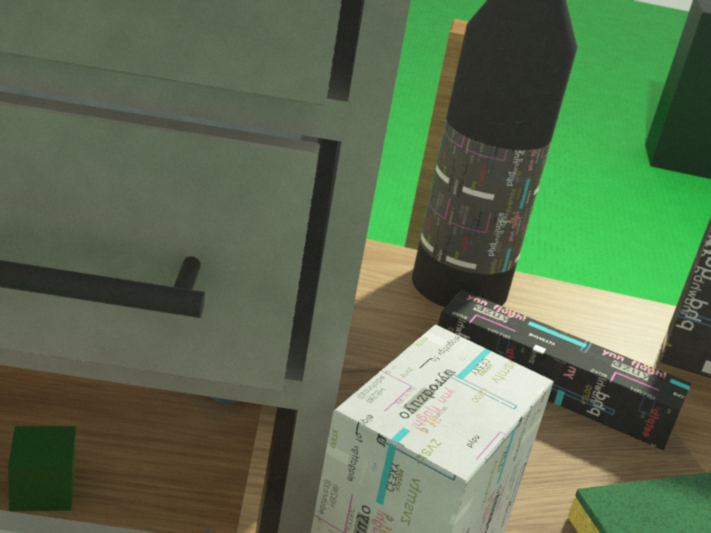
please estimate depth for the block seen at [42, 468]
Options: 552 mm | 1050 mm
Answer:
552 mm
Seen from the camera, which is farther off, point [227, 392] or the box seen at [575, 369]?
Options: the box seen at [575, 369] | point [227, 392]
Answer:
the box seen at [575, 369]
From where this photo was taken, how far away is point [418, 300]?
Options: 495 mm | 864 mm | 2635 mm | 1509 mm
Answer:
864 mm
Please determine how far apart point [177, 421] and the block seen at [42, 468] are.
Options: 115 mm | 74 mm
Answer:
115 mm
